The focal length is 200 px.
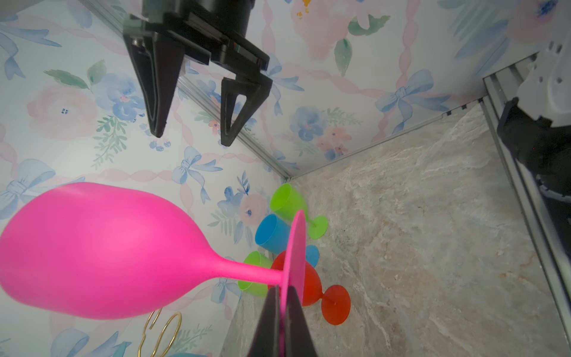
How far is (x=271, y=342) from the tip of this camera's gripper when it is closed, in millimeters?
32

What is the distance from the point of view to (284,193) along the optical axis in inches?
22.47

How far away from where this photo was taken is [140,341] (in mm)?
545

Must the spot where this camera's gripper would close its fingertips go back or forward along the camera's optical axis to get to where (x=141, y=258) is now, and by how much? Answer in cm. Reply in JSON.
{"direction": "forward", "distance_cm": 1.9}

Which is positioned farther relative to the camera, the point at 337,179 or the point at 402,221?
the point at 337,179

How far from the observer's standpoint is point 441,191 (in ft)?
1.34

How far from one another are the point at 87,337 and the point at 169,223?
0.63m

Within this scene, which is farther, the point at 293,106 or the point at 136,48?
the point at 293,106

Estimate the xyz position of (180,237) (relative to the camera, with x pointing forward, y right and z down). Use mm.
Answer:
(127, -63, 32)

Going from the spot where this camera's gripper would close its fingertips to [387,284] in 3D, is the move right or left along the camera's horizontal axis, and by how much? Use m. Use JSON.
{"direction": "right", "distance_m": 0.208}

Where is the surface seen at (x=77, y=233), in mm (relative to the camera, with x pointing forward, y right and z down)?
(111, -113, 26)

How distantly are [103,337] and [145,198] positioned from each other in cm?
62.3

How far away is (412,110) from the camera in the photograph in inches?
23.04

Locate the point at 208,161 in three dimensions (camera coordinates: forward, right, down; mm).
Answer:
(791, -285, -83)

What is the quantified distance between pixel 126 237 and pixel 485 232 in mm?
473

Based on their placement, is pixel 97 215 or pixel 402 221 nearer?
pixel 97 215

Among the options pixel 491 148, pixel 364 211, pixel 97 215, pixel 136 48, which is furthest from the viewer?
pixel 364 211

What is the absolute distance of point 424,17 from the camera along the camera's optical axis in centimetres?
42.9

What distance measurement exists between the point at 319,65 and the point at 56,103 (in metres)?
0.74

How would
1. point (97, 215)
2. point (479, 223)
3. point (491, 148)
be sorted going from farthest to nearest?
point (491, 148) → point (479, 223) → point (97, 215)

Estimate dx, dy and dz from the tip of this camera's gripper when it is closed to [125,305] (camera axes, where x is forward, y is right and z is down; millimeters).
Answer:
(21, -89, 15)

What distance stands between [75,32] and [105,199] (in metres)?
0.83

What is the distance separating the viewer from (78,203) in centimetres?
12.1

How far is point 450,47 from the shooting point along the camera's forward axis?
1.486 feet

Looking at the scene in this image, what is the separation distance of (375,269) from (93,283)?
17.72 inches

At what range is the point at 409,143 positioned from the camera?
0.54 metres

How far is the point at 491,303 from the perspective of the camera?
0.915ft
